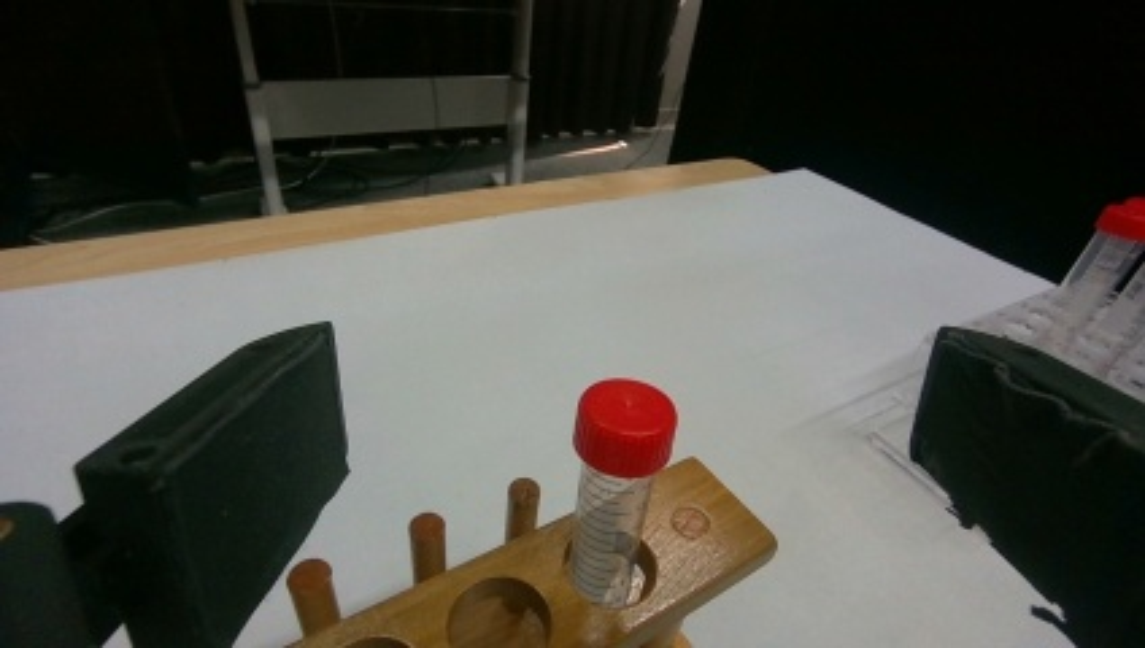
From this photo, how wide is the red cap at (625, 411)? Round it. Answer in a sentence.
The physical width of the red cap at (625, 411) comes out to 2 centimetres.
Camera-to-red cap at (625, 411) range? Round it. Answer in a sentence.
From the lens, the red cap at (625, 411) is about 12 centimetres away.
